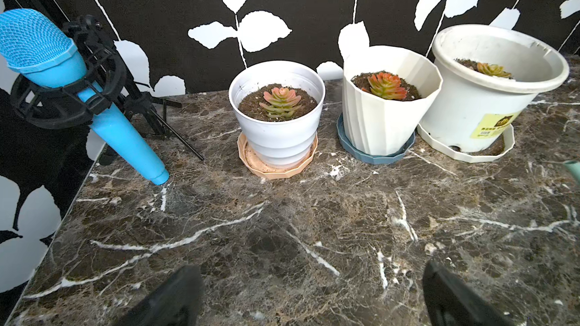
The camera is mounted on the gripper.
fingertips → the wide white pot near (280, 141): 21.2 cm
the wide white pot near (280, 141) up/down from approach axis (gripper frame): down 4.0 cm
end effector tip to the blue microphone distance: 27.9 cm
